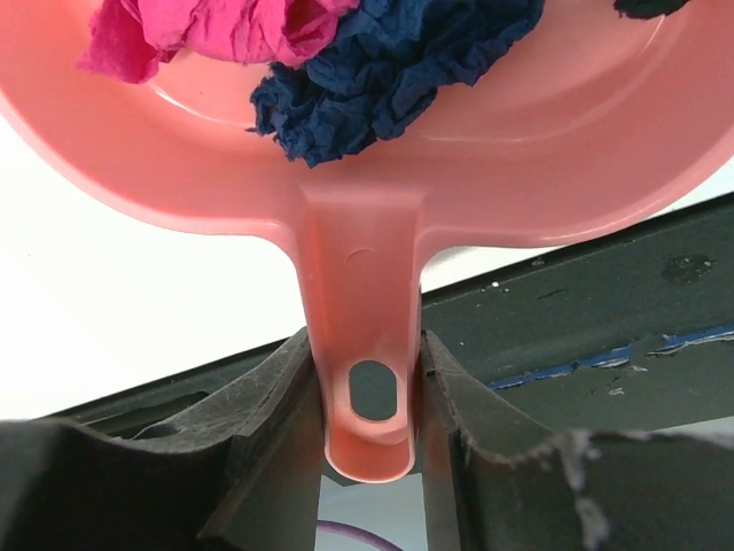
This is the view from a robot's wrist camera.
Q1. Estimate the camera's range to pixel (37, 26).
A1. 100 millimetres

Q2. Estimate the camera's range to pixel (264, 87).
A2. 104 millimetres

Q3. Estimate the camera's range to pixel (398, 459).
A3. 127 millimetres

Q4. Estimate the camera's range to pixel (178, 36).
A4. 89 millimetres

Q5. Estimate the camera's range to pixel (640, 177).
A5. 92 millimetres

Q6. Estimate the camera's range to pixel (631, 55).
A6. 104 millimetres

